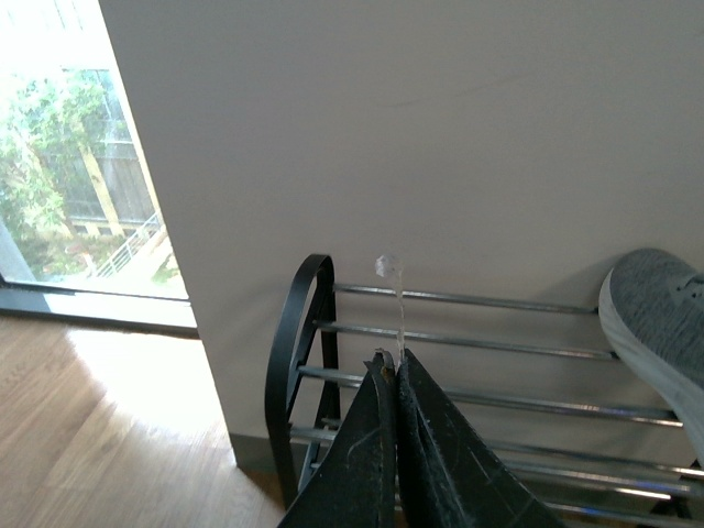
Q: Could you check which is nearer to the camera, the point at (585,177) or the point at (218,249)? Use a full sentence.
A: In this photo, of the point at (585,177) and the point at (218,249), the one closer to the camera is the point at (585,177).
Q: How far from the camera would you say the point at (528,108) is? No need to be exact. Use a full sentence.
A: Along the camera's viewing axis, the point at (528,108) is 361 millimeters out.
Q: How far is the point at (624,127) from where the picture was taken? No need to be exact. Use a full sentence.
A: The camera is separated from the point at (624,127) by 361 millimeters.
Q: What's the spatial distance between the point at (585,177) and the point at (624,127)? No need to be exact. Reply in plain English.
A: Straight-line distance, the point at (585,177) to the point at (624,127): 49 millimeters.
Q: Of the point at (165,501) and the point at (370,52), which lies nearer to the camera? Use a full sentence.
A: Between the point at (165,501) and the point at (370,52), the one more in the foreground is the point at (370,52).
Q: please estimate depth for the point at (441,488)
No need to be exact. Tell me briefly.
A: The point at (441,488) is at a depth of 64 millimeters.
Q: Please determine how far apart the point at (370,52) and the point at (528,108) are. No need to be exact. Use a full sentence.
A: A string stretched from the point at (370,52) to the point at (528,108) would measure 138 millimeters.
